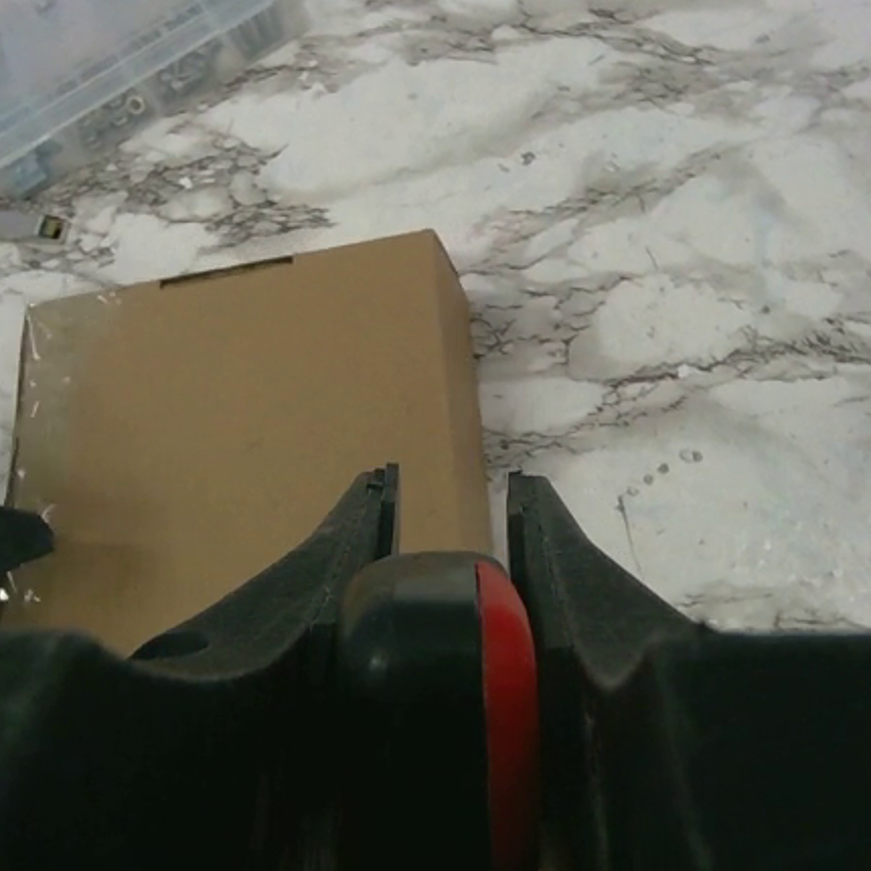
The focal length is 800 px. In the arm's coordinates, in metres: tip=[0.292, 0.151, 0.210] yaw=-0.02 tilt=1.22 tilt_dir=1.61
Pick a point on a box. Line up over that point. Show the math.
Box: at (69, 31)
Where the gripper would land: (565, 593)
Offset right in the picture ≈ -0.264 m
Offset up in the picture ≈ 0.311 m
Picture right, in the arm's axes = (cos(yaw), sin(yaw)) = (cos(-0.02), sin(-0.02)) = (1.000, -0.020)
Picture up, in the arm's axes = (-sin(yaw), cos(yaw)) = (0.020, 1.000)
Move = offset right · picture right + offset up · picture up = -0.264 · (1.000, -0.020) + 0.311 · (0.020, 1.000) = (-0.258, 0.316) m
New position = tip + move = (0.292, 0.151) + (-0.258, 0.316) = (0.034, 0.467) m
Length of the move = √((-0.258)² + 0.316²) = 0.408 m
Lined up to begin with (within 0.02 m)? 0.408 ≥ 0.02, so no
